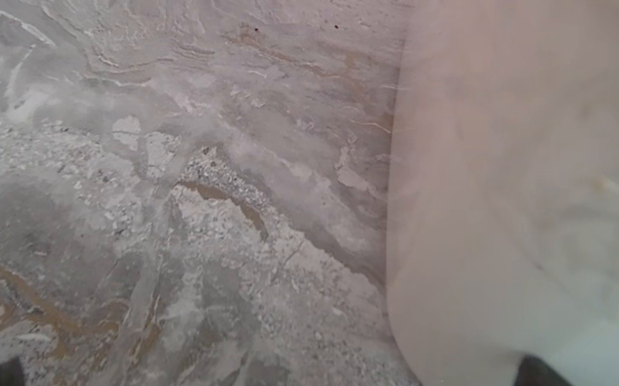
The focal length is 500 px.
Prompt: please estimate depth for point x=372, y=343
(A) 0.165 m
(B) 0.330 m
Response: A

Prompt: How far would I have to move to get from point x=313, y=181 to point x=382, y=138 in a straight line?
(A) 0.091 m
(B) 0.056 m
(C) 0.034 m
(D) 0.021 m
Response: C

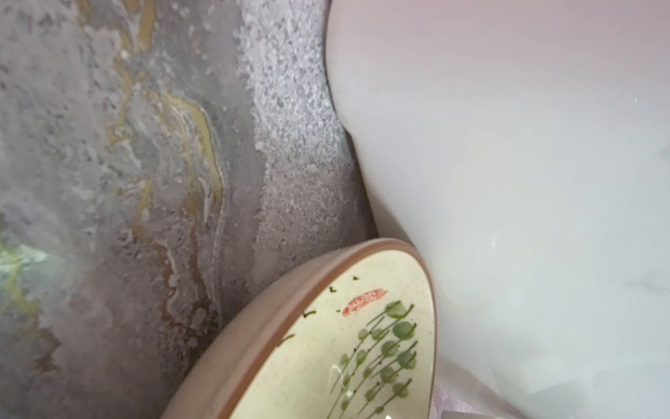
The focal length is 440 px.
Prompt: please estimate depth for point x=652, y=363
(A) 0.507 m
(B) 0.143 m
(C) 0.269 m
Response: B

Prompt: How far would I have to move to get from point x=508, y=167 to point x=221, y=404 in a straight line?
(A) 0.028 m
(B) 0.050 m
(C) 0.088 m
(D) 0.156 m
Response: C

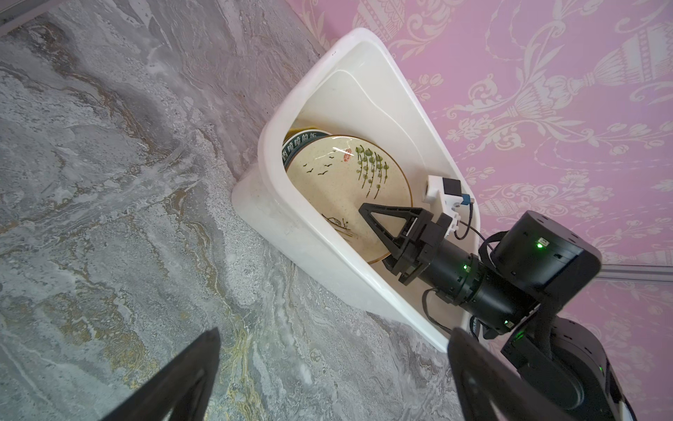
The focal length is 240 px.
Prompt: please estimate depth for point x=306, y=306
(A) 0.365 m
(B) 0.692 m
Response: A

Prompt: How far would I have to move to get from point x=306, y=306 to point x=352, y=227 in a straight line?
(A) 0.266 m
(B) 0.133 m
Response: B

